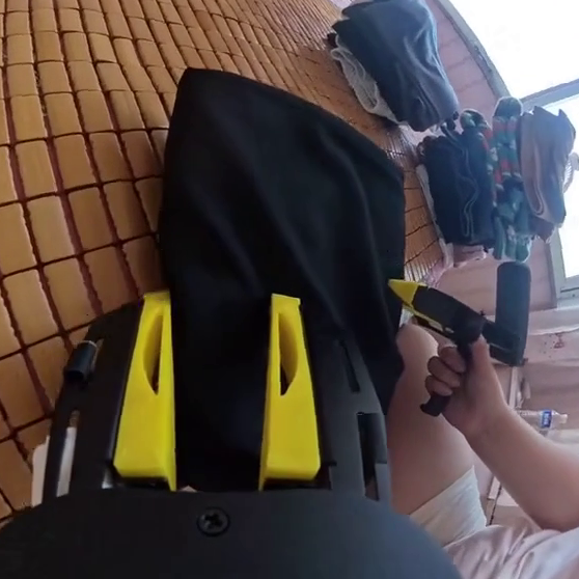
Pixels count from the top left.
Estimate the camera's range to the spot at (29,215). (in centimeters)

~13.9 cm

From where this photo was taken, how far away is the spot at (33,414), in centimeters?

~12.4 cm

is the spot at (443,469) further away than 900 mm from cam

nope

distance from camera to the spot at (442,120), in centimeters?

~54.0 cm

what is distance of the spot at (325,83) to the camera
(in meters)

~0.491 m

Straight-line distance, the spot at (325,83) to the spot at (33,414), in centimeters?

~64.7 cm

